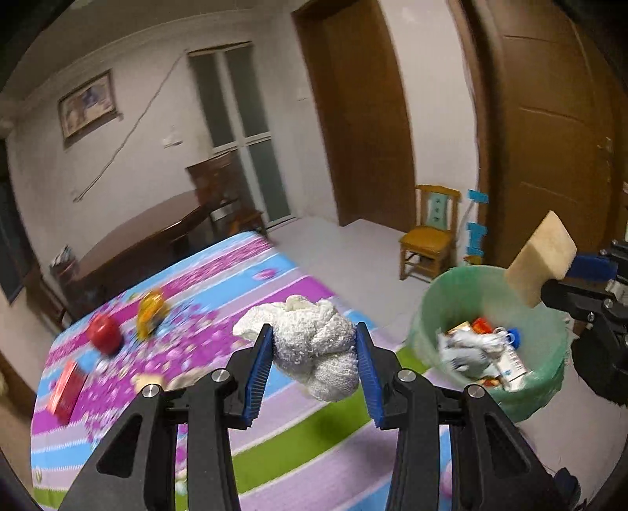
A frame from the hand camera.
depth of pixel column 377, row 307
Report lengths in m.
1.249 m
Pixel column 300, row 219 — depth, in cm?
254.6 cm
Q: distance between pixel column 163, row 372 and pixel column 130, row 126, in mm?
2156 mm
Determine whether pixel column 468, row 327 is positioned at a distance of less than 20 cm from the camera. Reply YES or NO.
NO
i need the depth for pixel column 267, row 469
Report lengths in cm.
15.8 cm
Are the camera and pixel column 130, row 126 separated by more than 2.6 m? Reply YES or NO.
NO
